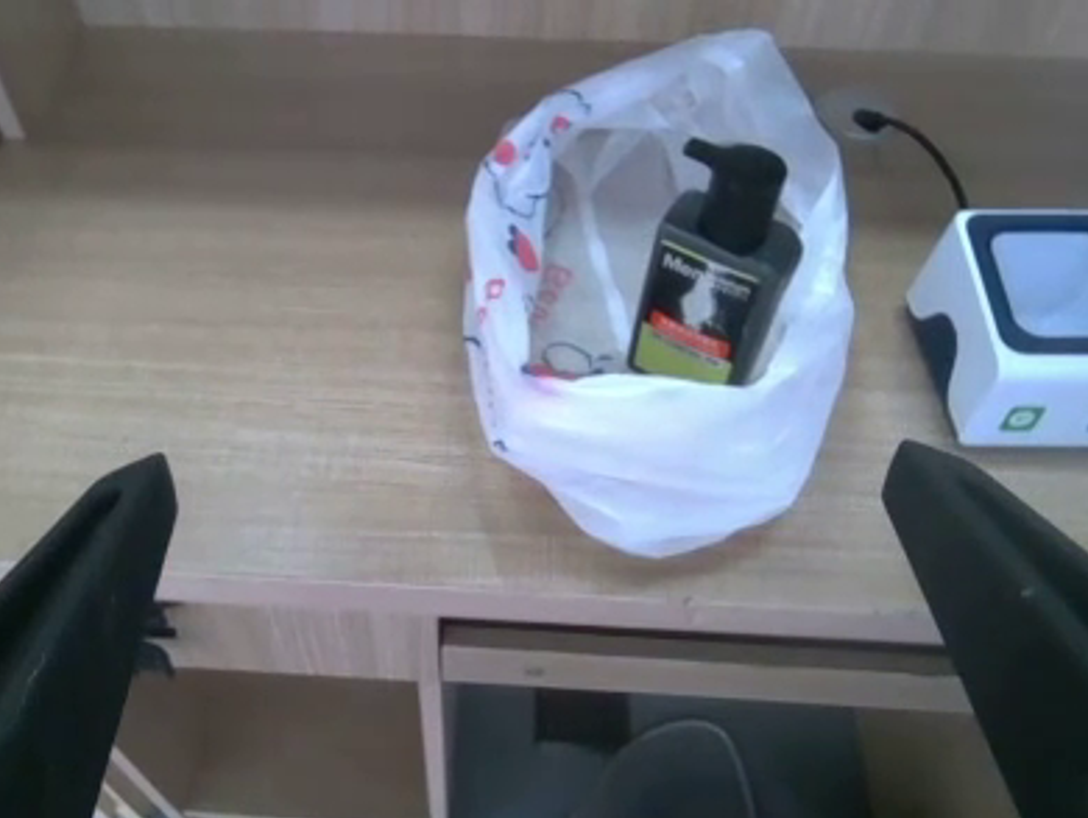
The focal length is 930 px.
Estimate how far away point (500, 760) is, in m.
1.099
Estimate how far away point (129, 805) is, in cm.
99.8
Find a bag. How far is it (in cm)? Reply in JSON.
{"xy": [673, 459], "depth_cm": 39.7}
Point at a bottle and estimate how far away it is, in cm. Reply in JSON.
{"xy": [729, 249], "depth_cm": 41.7}
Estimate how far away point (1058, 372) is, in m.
0.439
